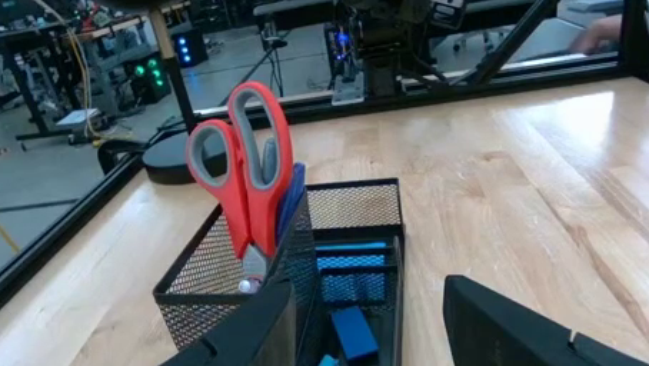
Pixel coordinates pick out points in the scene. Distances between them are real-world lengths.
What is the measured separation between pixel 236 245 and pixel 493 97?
55.8cm

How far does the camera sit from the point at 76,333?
0.359m

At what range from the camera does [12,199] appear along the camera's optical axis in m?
3.168

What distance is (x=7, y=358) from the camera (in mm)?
345

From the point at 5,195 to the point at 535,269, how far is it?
151.01 inches

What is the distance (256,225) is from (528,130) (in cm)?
43.0

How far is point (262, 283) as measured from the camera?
221 millimetres

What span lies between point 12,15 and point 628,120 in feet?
16.351

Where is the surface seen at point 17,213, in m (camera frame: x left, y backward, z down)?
(1.982, -2.958, 0.201)

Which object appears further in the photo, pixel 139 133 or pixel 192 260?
pixel 139 133

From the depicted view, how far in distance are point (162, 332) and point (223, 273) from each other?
4.39 inches

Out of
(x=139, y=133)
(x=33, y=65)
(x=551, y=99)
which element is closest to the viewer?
(x=551, y=99)

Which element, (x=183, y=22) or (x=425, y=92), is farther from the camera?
(x=183, y=22)

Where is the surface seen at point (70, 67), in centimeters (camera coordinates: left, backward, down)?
(249.5, -459.1, -112.6)

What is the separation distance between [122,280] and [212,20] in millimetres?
5682

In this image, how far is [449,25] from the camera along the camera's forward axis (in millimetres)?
554

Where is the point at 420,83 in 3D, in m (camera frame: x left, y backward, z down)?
(-0.156, -0.758, -0.159)

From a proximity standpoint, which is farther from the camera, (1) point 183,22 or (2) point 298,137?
(1) point 183,22

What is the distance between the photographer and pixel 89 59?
451.9 cm

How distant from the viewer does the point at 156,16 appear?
0.572m

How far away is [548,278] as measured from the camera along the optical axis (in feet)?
1.072

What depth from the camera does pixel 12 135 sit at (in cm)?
462.4

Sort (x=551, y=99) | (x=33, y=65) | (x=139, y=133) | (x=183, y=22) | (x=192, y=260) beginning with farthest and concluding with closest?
(x=183, y=22)
(x=33, y=65)
(x=139, y=133)
(x=551, y=99)
(x=192, y=260)
